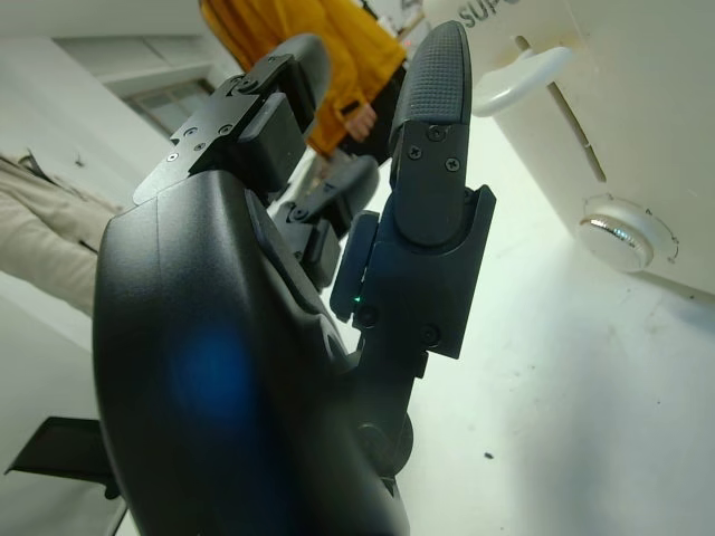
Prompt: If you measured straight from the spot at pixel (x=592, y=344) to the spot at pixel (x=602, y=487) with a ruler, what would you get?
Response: 7 cm

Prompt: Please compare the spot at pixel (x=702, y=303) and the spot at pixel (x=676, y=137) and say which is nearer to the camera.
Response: the spot at pixel (x=676, y=137)

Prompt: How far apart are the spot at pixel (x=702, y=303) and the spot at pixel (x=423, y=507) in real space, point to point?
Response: 18 cm

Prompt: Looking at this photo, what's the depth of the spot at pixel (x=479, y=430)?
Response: 20 cm

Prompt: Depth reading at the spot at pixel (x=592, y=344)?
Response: 18 cm

